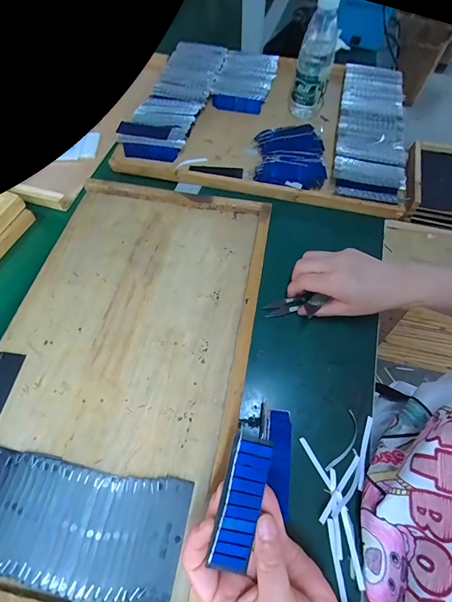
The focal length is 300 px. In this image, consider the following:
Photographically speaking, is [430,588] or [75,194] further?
[75,194]

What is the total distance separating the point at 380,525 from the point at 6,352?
434 millimetres

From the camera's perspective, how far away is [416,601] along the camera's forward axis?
0.22 metres

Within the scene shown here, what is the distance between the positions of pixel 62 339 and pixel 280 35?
808mm

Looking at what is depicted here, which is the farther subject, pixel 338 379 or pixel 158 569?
pixel 338 379

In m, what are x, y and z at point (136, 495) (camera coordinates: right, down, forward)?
(-0.088, 0.190, 0.292)

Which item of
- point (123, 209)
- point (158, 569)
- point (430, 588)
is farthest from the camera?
point (123, 209)

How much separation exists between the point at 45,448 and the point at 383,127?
668 mm

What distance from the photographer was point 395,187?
1.488 ft

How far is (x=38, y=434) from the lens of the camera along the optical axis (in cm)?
32.4

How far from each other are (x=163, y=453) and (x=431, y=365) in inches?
40.35

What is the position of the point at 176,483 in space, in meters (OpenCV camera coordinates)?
(-0.049, 0.183, 0.299)

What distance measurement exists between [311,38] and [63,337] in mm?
594

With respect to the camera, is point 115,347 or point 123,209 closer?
point 115,347

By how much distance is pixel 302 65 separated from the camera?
1.694 feet

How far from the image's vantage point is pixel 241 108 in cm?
59.7

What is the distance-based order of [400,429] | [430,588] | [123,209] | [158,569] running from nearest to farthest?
[430,588] < [158,569] < [400,429] < [123,209]

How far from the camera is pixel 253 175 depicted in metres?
0.50

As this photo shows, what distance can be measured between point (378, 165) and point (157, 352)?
445mm

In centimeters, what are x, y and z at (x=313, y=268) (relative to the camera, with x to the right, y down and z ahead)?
(10.6, -3.9, 36.2)

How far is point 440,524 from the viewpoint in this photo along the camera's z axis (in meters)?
0.23

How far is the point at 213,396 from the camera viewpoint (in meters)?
0.34

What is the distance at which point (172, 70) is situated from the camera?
2.009ft
